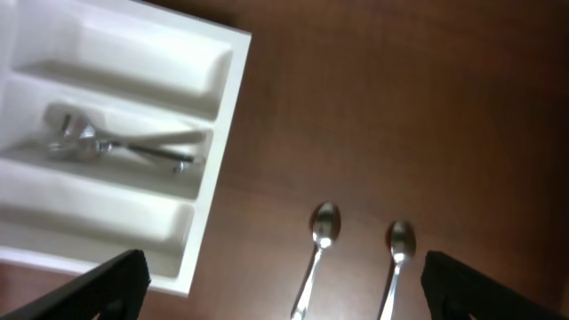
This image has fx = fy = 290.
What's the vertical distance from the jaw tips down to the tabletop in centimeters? I'd estimate 32 centimetres.
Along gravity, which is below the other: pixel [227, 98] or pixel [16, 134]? Pixel [16, 134] is lower.
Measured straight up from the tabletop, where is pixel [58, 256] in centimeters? Its height is 5 centimetres.
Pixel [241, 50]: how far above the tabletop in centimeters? Its height is 5 centimetres.
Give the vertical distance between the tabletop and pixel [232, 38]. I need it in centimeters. It's 5 centimetres up.
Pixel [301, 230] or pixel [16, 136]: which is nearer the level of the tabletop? Pixel [301, 230] is lower.
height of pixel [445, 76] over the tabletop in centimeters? Its height is 0 centimetres.
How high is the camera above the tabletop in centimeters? It's 42 centimetres up.
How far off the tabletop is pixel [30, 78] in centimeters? It's 4 centimetres up.
